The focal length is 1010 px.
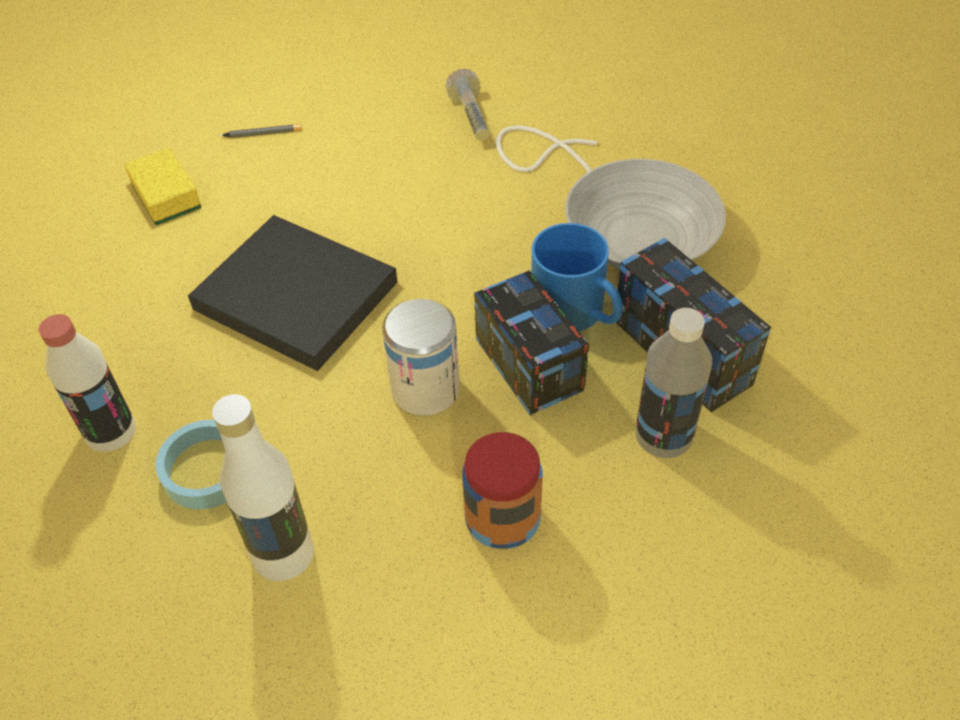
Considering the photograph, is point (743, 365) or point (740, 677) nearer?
point (740, 677)

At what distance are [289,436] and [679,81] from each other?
2.546 ft

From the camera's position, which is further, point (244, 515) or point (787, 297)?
point (787, 297)

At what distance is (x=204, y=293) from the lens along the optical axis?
1154 mm

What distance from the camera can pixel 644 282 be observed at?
1.053 meters

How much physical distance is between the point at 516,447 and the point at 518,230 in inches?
15.96

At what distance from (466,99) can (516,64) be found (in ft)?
0.488

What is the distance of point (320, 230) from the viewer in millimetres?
1255

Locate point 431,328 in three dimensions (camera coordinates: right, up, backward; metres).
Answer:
(-0.048, 0.031, -1.001)

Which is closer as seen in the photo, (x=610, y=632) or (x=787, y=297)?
(x=610, y=632)

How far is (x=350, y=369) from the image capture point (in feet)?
3.647

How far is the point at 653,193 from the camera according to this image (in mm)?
1257

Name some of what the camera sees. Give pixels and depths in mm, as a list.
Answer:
- jar (502,490): 892 mm

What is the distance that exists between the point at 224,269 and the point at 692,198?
0.570m

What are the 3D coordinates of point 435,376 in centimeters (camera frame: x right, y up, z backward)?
(-4.5, -1.7, -101.8)

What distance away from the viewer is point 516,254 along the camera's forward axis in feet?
4.001

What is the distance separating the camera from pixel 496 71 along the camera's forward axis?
1.457 m

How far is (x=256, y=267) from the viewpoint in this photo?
1.179m
